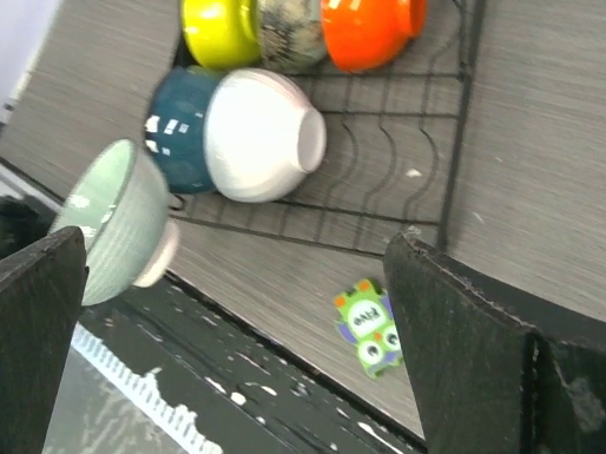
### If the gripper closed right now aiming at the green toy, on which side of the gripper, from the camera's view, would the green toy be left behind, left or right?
right

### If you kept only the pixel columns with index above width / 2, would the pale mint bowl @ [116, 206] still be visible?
no

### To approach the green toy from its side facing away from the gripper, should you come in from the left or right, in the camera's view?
right

